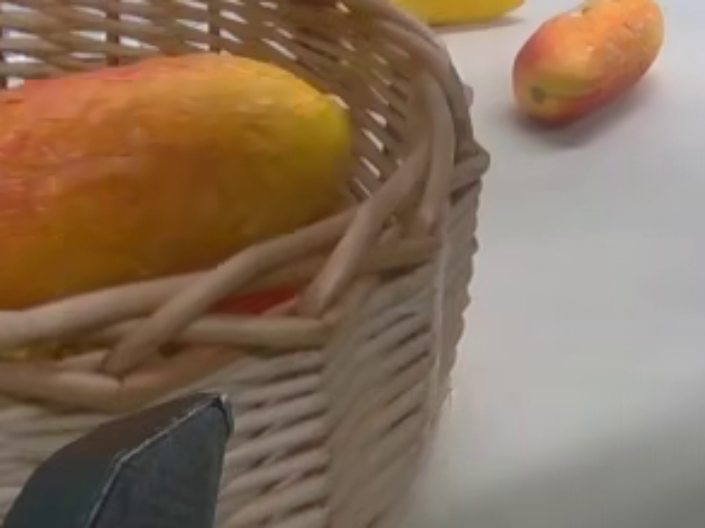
Which direction, right or left, would a camera pan that heads toward the mango? right
Is the mango neither right of the centre nor in the exact middle of the photo? no
